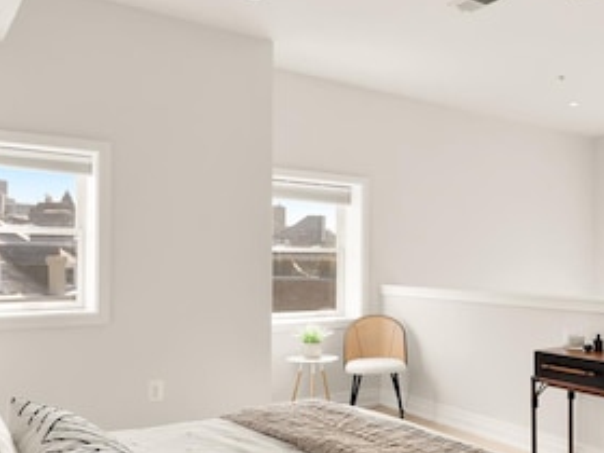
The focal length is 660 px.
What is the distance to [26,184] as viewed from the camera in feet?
13.4

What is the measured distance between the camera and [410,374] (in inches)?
210

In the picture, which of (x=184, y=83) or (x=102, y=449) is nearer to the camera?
(x=102, y=449)

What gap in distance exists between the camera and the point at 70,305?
4116mm

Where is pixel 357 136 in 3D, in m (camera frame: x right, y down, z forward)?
(0.49, -0.75, 5.61)

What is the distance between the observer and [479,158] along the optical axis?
20.6ft

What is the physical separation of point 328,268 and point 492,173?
79.6 inches

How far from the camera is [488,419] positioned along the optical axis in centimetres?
452

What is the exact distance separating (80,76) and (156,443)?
2.35m

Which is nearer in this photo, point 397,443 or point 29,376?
point 397,443

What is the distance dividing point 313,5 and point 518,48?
149 centimetres

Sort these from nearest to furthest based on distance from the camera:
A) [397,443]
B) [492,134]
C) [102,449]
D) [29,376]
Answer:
[102,449] → [397,443] → [29,376] → [492,134]

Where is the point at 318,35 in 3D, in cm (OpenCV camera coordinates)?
(13, -122, 438)

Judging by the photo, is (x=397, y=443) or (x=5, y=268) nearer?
(x=397, y=443)

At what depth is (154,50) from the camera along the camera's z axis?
4.20 meters

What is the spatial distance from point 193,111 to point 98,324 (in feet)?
4.57

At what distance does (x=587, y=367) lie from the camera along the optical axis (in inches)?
134

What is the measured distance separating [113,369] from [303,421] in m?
1.86

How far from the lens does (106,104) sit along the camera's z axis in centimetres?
410

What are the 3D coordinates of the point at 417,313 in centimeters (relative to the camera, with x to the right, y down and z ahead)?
(95, 71, 527)

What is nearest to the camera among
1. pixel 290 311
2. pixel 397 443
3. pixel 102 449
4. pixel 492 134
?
pixel 102 449

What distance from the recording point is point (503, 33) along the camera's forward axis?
4.12 m
